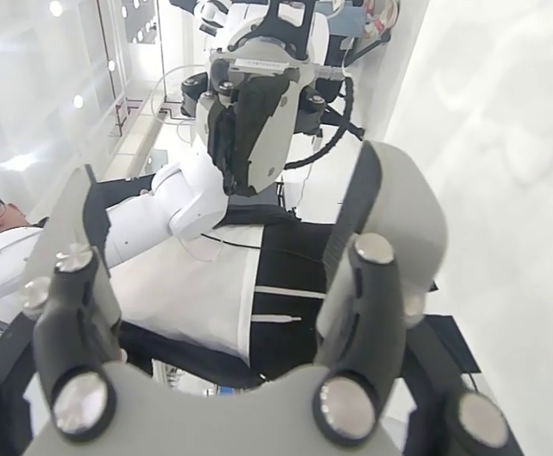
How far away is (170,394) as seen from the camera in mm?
66

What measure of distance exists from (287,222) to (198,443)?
0.820 metres

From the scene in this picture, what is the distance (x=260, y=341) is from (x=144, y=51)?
23.799ft

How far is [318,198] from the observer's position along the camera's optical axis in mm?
3776

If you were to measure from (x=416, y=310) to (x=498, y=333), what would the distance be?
31.7 centimetres

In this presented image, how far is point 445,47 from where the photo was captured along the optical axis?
410mm

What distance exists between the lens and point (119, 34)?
595.1cm

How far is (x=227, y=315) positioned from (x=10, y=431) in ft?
2.431

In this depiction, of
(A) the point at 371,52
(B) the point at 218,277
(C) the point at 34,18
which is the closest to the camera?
(B) the point at 218,277

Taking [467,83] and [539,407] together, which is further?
[467,83]

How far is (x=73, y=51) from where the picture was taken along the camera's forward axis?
507.4 cm

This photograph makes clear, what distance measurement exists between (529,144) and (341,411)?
32.2 cm

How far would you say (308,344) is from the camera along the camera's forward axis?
2.596 ft

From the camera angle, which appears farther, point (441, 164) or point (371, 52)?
point (371, 52)

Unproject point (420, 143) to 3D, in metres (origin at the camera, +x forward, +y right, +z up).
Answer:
(0.468, 0.180, 0.113)

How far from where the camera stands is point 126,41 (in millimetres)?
6151

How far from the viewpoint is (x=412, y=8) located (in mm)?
1916

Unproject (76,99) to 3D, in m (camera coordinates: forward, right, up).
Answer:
(5.343, -3.542, 2.244)

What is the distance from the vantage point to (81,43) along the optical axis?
518.1cm

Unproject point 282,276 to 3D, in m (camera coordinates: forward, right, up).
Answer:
(0.807, 0.004, -0.097)

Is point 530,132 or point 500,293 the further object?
point 500,293

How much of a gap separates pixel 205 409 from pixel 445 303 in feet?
1.343

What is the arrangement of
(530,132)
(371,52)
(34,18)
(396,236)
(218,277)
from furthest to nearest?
(34,18) → (371,52) → (218,277) → (530,132) → (396,236)
